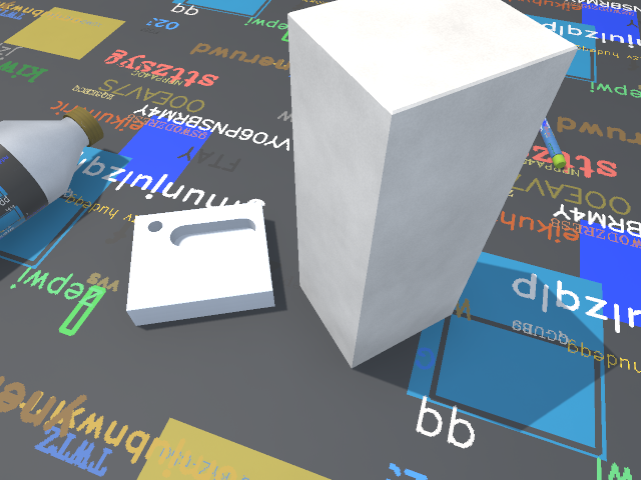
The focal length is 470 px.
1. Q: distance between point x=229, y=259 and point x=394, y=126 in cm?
20.0
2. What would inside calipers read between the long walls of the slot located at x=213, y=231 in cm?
1.9
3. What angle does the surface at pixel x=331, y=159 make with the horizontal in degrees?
90
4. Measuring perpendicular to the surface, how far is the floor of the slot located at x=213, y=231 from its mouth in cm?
1.1
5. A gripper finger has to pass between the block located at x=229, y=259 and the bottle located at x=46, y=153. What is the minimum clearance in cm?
6.5
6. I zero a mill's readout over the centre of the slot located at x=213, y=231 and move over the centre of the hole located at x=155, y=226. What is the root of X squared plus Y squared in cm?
4.3
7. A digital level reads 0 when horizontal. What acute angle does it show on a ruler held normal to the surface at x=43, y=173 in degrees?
16
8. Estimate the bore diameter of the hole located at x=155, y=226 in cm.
1.0
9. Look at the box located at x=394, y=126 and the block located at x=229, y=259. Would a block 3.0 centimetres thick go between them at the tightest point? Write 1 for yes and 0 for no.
0
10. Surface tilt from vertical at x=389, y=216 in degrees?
0
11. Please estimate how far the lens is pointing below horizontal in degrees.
52
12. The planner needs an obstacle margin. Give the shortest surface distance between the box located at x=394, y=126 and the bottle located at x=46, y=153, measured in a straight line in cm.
19.5
